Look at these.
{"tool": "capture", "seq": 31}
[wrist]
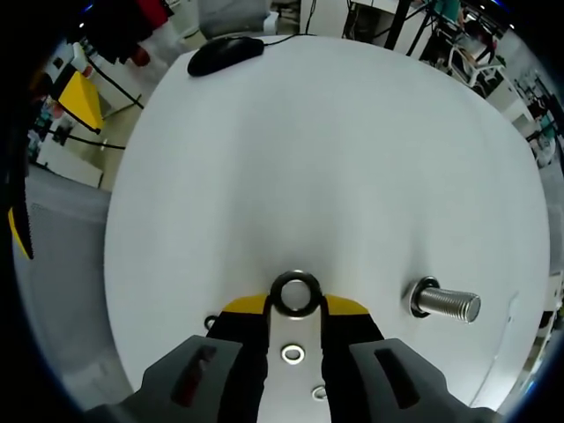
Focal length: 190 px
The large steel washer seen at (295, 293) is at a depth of 0.126 m.
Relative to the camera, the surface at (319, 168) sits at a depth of 0.147 m.
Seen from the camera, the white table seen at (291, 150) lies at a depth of 0.151 m.
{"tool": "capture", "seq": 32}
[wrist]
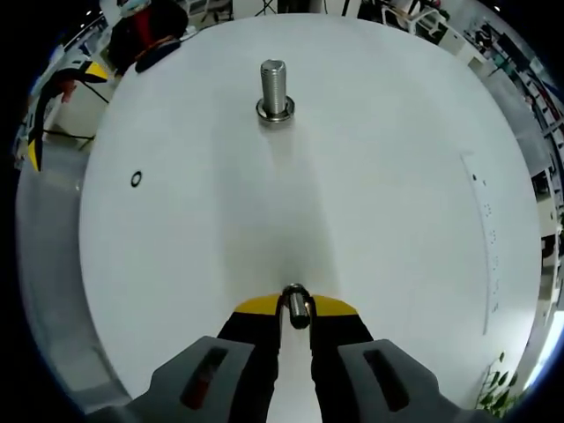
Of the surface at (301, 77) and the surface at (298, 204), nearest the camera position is the surface at (298, 204).
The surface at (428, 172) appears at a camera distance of 0.161 m.
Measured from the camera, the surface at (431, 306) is 0.133 m away.
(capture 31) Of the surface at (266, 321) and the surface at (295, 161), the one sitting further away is the surface at (295, 161).
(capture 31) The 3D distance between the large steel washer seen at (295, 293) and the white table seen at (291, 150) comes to 0.114 m.
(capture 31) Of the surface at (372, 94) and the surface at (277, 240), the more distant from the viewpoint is the surface at (372, 94).
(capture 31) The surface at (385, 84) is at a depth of 0.173 m.
